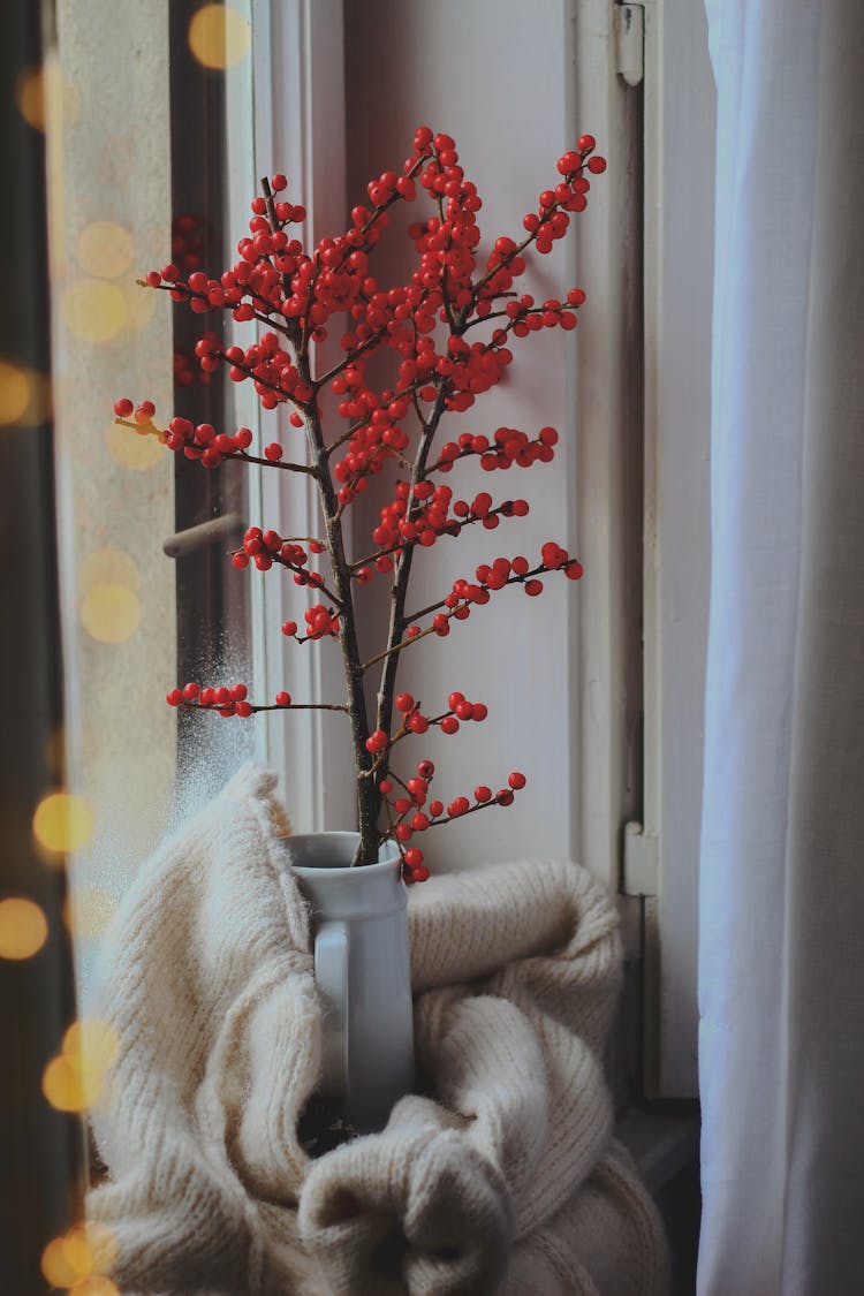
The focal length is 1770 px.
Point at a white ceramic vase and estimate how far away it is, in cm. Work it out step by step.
Pixel: (360, 972)
Edge pixels: (341, 832), (380, 1128)
Size in the image = √((380 − 341)² + (1128 − 832)²) = 299 px
True size ≈ 20.0 cm
Depth = focal length × true size ÷ size in the image = 1770 × 20.0 ÷ 299 = 118.4 cm
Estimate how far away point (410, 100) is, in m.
1.45
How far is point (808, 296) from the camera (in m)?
1.20
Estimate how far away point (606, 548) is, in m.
1.43
